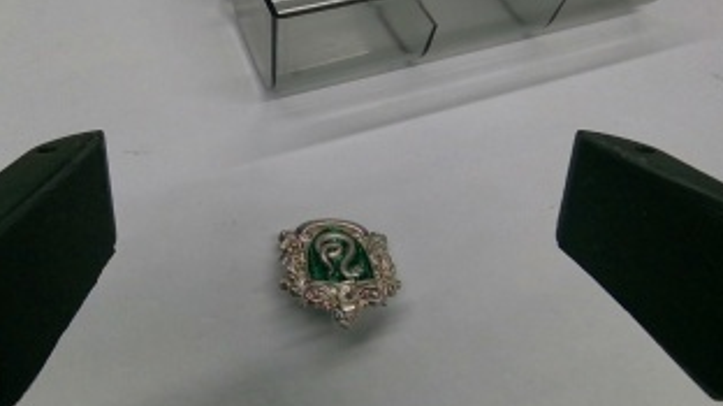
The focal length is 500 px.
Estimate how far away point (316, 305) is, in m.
0.133
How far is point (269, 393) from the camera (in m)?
0.132
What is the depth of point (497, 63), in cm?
20.9
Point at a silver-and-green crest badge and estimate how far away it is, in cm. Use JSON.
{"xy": [339, 265], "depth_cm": 14.3}
